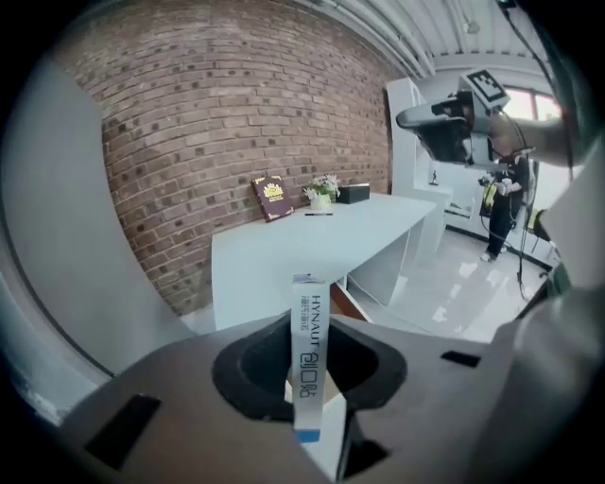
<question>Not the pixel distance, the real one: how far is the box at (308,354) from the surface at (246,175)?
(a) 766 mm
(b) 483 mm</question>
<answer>(a)</answer>
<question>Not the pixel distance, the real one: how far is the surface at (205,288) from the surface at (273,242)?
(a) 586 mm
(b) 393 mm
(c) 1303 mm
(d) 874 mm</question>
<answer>(a)</answer>
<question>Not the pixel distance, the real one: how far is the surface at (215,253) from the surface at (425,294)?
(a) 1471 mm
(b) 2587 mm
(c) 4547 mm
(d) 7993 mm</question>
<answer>(a)</answer>
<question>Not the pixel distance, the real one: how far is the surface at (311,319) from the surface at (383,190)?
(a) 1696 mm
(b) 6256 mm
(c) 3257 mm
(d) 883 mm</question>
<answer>(a)</answer>
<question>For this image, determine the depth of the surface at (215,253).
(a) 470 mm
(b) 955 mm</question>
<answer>(a)</answer>
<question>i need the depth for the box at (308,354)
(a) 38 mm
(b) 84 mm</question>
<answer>(b)</answer>
